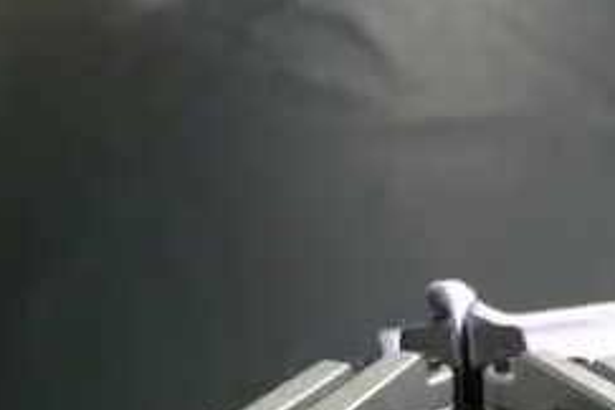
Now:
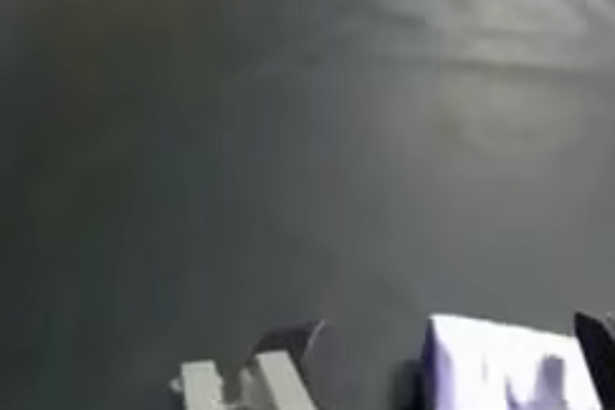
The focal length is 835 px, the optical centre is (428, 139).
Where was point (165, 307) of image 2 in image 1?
out of view
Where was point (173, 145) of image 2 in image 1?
[135, 252]
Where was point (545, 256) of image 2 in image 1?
[481, 303]
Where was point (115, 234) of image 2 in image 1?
[95, 348]
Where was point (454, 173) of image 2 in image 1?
[392, 236]
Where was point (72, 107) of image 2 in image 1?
[36, 229]
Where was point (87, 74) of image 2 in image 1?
[45, 193]
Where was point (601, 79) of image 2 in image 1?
[516, 119]
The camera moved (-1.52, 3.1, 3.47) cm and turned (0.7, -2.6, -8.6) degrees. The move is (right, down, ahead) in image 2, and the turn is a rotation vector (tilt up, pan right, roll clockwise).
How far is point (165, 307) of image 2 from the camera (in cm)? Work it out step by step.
Match in image 1: out of view, so can't triangulate
Depth ≈ 25.5 cm
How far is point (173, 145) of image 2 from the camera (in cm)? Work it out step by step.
Match in image 1: (135, 252)
Lens distortion: small
With the camera's turn undone = (135, 252) rotated by (-0.7, 2.6, 8.6) degrees = (162, 219)
Parallax in y = 219 - 145 = 74 px
Pixels from centre = 219 - 139 = 80 px
Depth = (focal length × move down - pixels from centre × move ahead) / parallax = (835 × 3.1 - 80 × 3.47) / 74 = (2588.5 - 277.6) / 74 = 2310.9 / 74 = 31.2 cm
